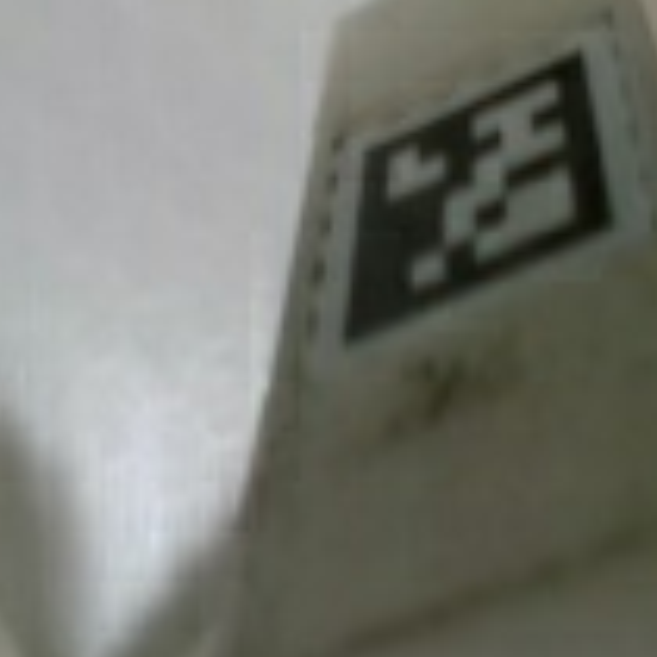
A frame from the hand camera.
[INFO] lens-to-spot at pixel (x=140, y=159) distance: 14.5 cm
[INFO] estimated depth of the spot at pixel (x=115, y=272): 15.1 cm
[INFO] camera-to-spot at pixel (x=297, y=153) distance: 14.2 cm
[INFO] camera depth of the spot at pixel (x=90, y=253): 15.1 cm
[INFO] sensor-to-spot at pixel (x=103, y=34) distance: 14.1 cm
